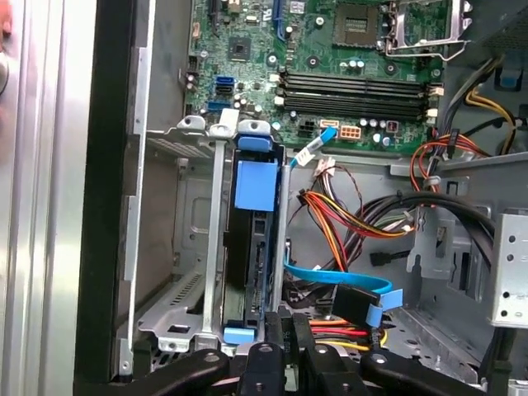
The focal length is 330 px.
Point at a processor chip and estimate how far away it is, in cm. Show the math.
Location: (356, 20)
Edge pixels: (334, 23), (377, 27)
Span in pixels = √((377 - 334)² + (27 - 23)²) = 43 px
Real span ≈ 4.2 cm
Distance from the camera = focal length × real span / span in pixels = 330 × 4.2 / 43 = 32.2 cm
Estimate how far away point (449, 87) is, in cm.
32.1
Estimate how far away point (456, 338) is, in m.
0.253
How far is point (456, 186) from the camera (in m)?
0.284
